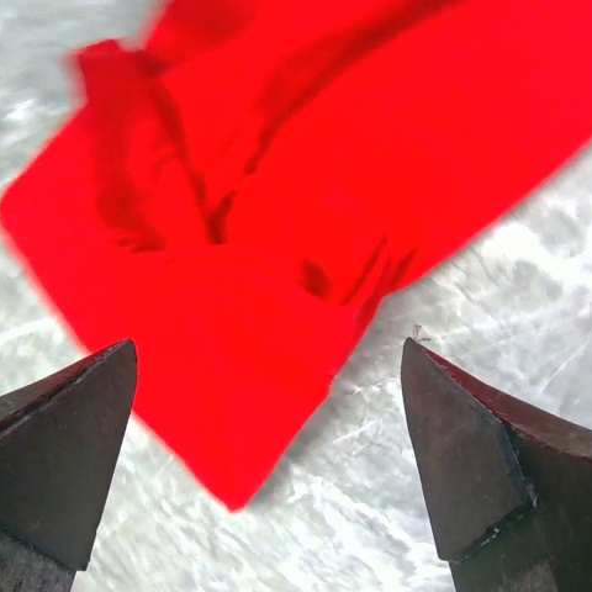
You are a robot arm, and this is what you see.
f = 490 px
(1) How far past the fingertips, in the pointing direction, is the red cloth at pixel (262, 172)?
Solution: 14.4 centimetres more.
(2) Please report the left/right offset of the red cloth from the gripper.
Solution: Maybe 0.8 centimetres to the left.
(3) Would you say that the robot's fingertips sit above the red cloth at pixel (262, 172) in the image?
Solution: No.
